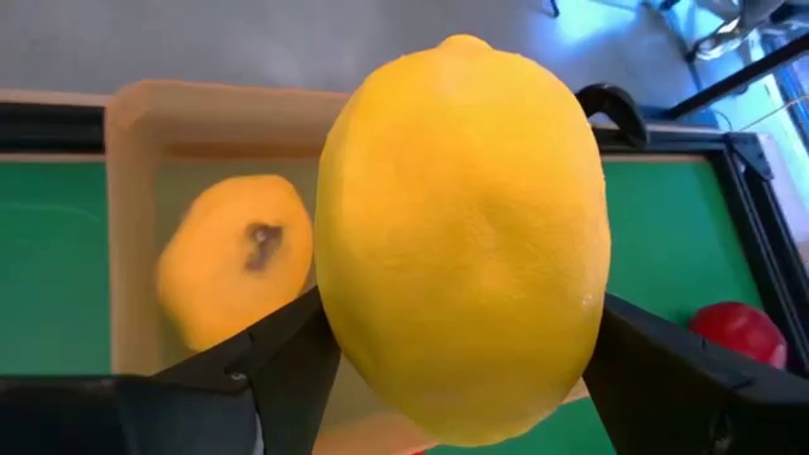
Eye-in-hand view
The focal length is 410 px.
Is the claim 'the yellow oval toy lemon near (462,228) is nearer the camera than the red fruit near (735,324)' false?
no
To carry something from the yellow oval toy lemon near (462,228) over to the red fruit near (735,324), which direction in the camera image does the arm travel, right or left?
right
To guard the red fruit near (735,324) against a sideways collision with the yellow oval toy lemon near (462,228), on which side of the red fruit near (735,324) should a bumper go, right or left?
left
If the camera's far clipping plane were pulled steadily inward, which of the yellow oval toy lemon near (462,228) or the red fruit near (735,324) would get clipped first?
the red fruit
